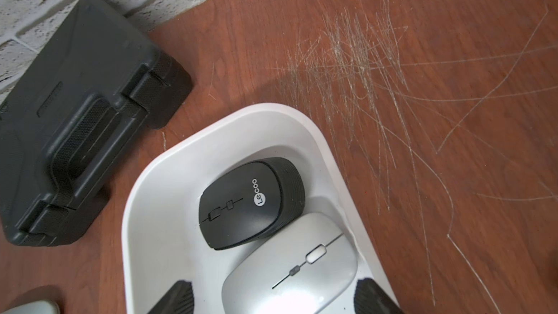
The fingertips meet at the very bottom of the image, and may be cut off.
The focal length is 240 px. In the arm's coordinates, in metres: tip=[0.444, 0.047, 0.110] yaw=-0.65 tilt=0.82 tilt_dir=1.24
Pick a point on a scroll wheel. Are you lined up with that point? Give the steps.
Scroll wheel: at (312, 257)
Going straight down, the gripper lands at: (314, 270)
Error right in the picture ≈ -0.002 m
Error up in the picture ≈ 0.007 m
Picture right, in the arm's axes = (cos(yaw), sin(yaw)) = (cos(-0.65), sin(-0.65)) = (0.796, -0.605)
Picture up, in the arm's axes = (-sin(yaw), cos(yaw)) = (0.605, 0.796)
Move = error right * picture right + error up * picture up = -0.002 * (0.796, -0.605) + 0.007 * (0.605, 0.796) = (0.003, 0.007) m
New position = tip + move = (0.444, 0.047) + (0.003, 0.007) = (0.447, 0.054) m
Length of the move = sqrt(0.003^2 + 0.007^2) = 0.008 m
Lined up (within 0.02 m)? 0.008 < 0.02, so yes
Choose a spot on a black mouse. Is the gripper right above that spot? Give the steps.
Black mouse: at (255, 199)
Going straight down, the gripper lands at: (314, 270)
Error right in the picture ≈ -0.044 m
Error up in the picture ≈ 0.047 m
Picture right, in the arm's axes = (cos(yaw), sin(yaw)) = (cos(-0.65), sin(-0.65)) = (0.796, -0.605)
Picture up, in the arm's axes = (-sin(yaw), cos(yaw)) = (0.605, 0.796)
Move = error right * picture right + error up * picture up = -0.044 * (0.796, -0.605) + 0.047 * (0.605, 0.796) = (-0.007, 0.064) m
New position = tip + move = (0.444, 0.047) + (-0.007, 0.064) = (0.437, 0.111) m
Length of the move = sqrt((-0.007)^2 + 0.064^2) = 0.064 m
Lined up (within 0.02 m)? 0.064 >= 0.02, so no
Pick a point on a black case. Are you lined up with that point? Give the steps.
Black case: at (102, 84)
Going straight down, the gripper lands at: (314, 270)
Error right in the picture ≈ -0.199 m
Error up in the picture ≈ 0.156 m
Picture right, in the arm's axes = (cos(yaw), sin(yaw)) = (cos(-0.65), sin(-0.65)) = (0.796, -0.605)
Picture up, in the arm's axes = (-sin(yaw), cos(yaw)) = (0.605, 0.796)
Move = error right * picture right + error up * picture up = -0.199 * (0.796, -0.605) + 0.156 * (0.605, 0.796) = (-0.064, 0.245) m
New position = tip + move = (0.444, 0.047) + (-0.064, 0.245) = (0.380, 0.292) m
Length of the move = sqrt((-0.064)^2 + 0.245^2) = 0.253 m
Lined up (within 0.02 m)? 0.253 >= 0.02, so no
